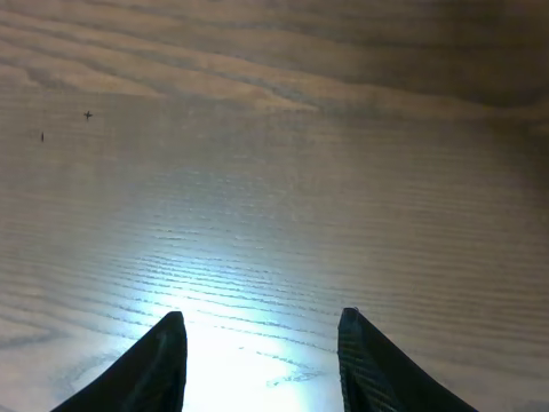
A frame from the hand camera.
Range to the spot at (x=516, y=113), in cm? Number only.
24.8

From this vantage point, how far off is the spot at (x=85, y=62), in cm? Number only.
25.8

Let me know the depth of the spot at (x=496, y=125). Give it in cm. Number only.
24.9

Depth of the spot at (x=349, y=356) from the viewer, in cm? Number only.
8.5

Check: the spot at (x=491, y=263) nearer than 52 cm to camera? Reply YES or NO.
YES.

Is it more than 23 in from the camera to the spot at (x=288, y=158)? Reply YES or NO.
NO.

